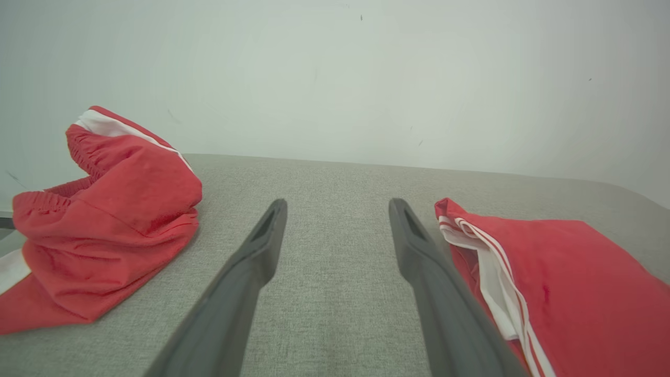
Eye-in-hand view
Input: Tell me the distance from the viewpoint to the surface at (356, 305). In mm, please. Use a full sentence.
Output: From the lens, the surface at (356, 305) is about 204 mm away.
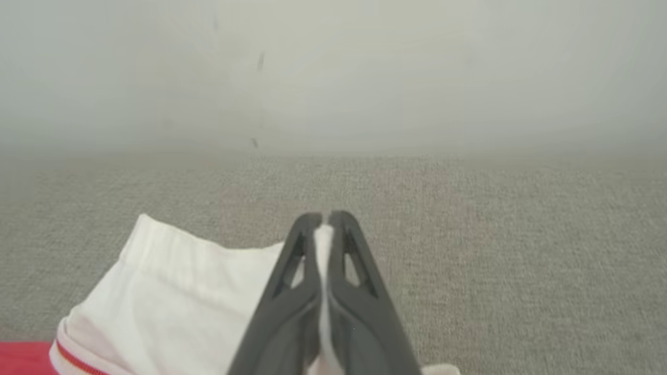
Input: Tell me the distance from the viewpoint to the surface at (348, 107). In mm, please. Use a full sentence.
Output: From the lens, the surface at (348, 107) is about 425 mm away.
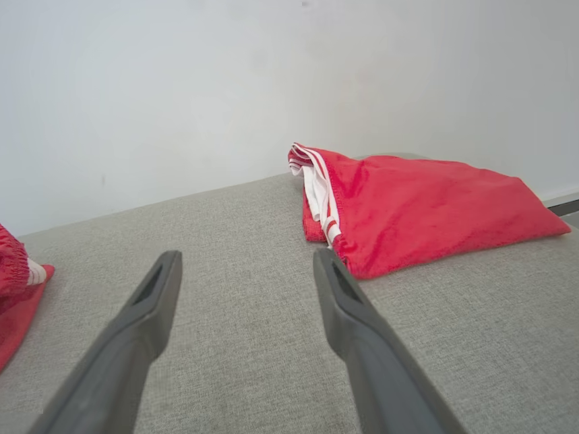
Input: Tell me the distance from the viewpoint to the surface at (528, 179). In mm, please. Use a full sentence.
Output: From the lens, the surface at (528, 179) is about 761 mm away.
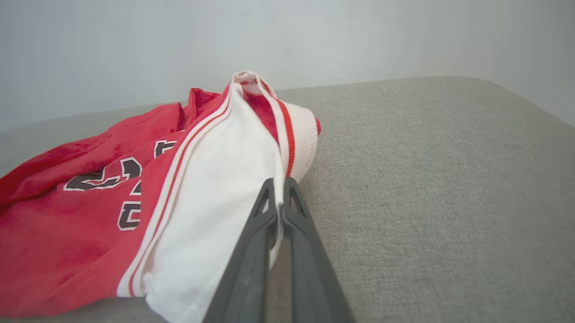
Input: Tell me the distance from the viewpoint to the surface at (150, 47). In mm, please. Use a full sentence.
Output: From the lens, the surface at (150, 47) is about 492 mm away.
